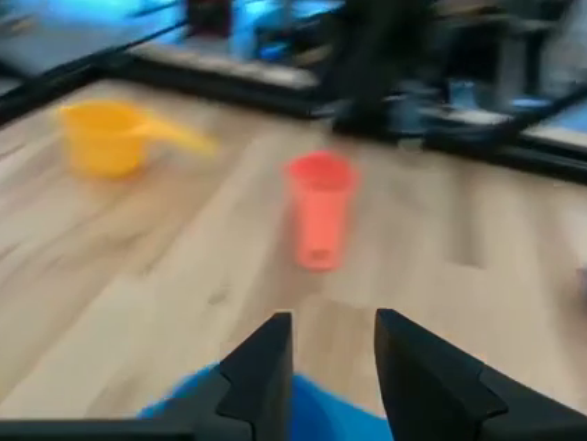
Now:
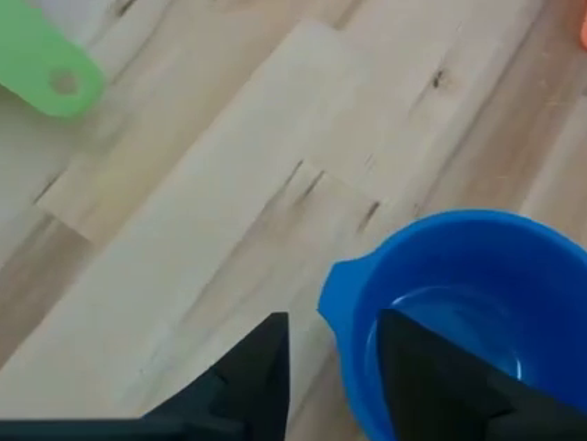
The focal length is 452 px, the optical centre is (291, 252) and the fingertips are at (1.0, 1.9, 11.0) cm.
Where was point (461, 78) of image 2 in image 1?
[236, 294]
